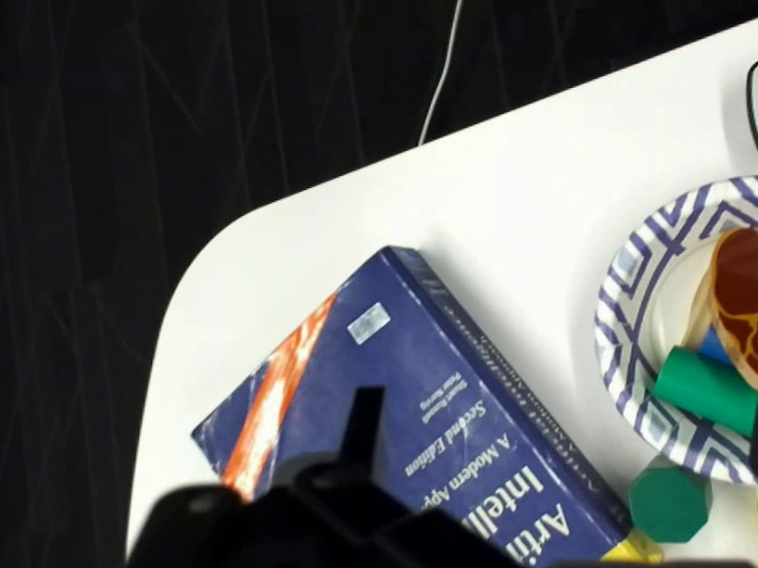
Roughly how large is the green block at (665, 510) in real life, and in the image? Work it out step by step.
True size ≈ 4.1 cm
Endpoints: (651, 541), (685, 469)
Size in pixels = √((685 − 651)² + (541 − 469)²) = 80 px
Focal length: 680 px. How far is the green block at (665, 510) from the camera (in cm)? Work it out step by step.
Depth = focal length × true size / size in pixels = 680 × 4.1 / 80 = 34.8 cm
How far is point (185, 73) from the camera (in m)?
1.601
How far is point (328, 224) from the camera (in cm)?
47.8
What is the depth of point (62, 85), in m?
1.810
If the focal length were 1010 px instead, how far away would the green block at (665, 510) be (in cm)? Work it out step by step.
Depth = focal length × true size / size in pixels = 1010 × 4.1 / 80 = 51.8 cm
